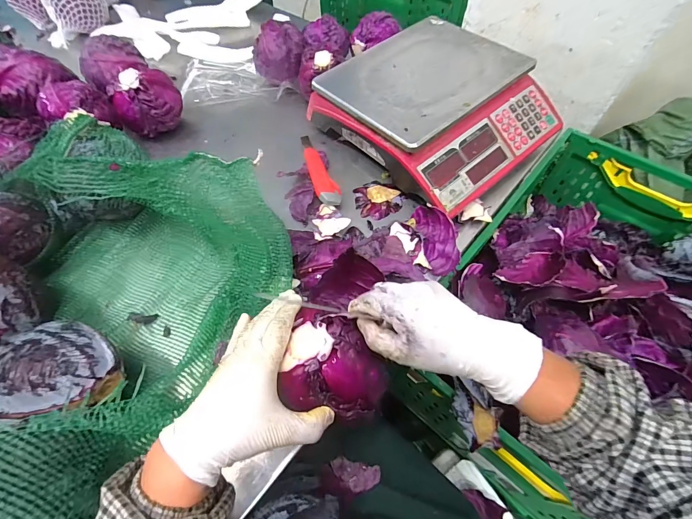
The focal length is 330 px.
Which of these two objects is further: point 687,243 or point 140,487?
point 687,243

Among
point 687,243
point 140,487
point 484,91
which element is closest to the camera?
point 140,487

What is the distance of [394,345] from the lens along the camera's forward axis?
27.3 centimetres

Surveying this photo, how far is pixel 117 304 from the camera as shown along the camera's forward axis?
1.471ft

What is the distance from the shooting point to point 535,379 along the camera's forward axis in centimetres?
24.2

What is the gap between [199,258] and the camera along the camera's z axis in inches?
19.22

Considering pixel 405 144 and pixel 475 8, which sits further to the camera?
pixel 475 8

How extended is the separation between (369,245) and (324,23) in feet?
1.614

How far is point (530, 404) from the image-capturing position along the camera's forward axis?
0.242 m

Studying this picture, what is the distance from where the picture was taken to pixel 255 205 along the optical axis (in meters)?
0.410

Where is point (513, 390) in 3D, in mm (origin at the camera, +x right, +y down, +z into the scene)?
(121, 95, 244)

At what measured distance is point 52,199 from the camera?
0.470 m

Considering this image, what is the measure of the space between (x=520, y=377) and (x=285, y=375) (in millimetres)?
181

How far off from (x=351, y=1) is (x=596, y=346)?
4.436 feet

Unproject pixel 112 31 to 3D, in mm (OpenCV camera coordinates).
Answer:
(-581, -569, 815)

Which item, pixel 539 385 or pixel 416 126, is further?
pixel 416 126

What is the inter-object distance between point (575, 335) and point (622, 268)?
144 mm

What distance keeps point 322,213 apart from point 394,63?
0.282m

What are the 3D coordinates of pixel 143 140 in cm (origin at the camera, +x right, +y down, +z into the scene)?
(-38.6, -22.6, 62.3)

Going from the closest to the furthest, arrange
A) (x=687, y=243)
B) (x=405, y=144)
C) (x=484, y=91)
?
1. (x=405, y=144)
2. (x=484, y=91)
3. (x=687, y=243)

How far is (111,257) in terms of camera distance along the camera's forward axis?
1.571ft

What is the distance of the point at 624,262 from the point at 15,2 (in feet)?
4.699

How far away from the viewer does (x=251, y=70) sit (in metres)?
0.724
